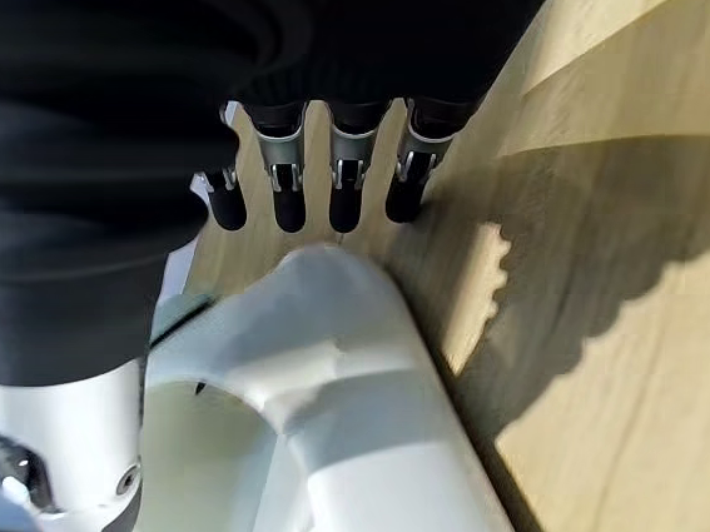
**How far into the scene is the spot at pixel x=646, y=463, counting from the camera, in cm?**
8

**How far into the scene is the spot at pixel x=34, y=445, counting from the camera, in cm?**
6

**How far into the scene is the spot at pixel x=59, y=418, counting from the camera, in cm?**
6

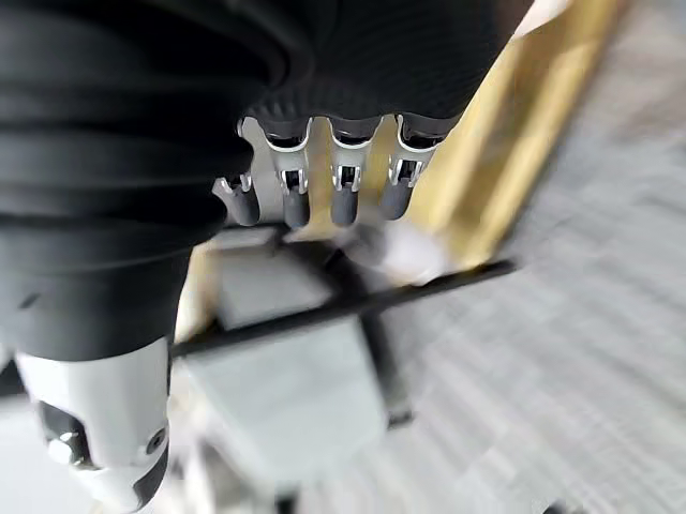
**How far into the scene is the spot at pixel x=644, y=372, counting from the camera, in cm?**
57

**How far into the scene is the spot at pixel x=644, y=458, counting from the camera, in cm?**
60

**How far into the scene is the spot at pixel x=431, y=372, counting from the camera, in cm?**
101

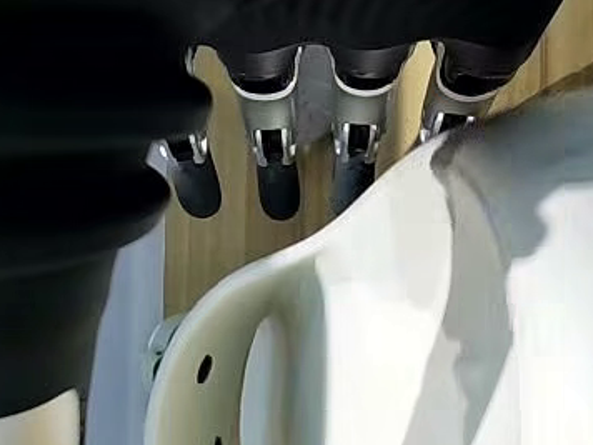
**How far into the scene is the spot at pixel x=450, y=384, counting from the camera, in cm?**
9

**How far into the scene is the spot at pixel x=583, y=392, counting from the camera, in cm?**
7

**How far into the scene is the spot at pixel x=403, y=250, counting from the camera, in cm?**
10

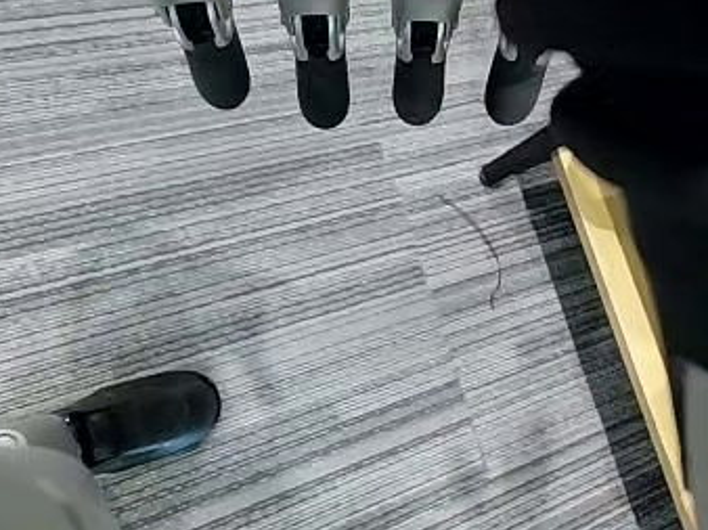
**How far into the scene is the spot at pixel x=457, y=512, counting from the camera, in cm?**
61

**How far into the scene is the spot at pixel x=688, y=288, counting from the camera, in cm?**
6

**How far into the scene is the spot at pixel x=223, y=256, counting from the camera, in cm?**
58

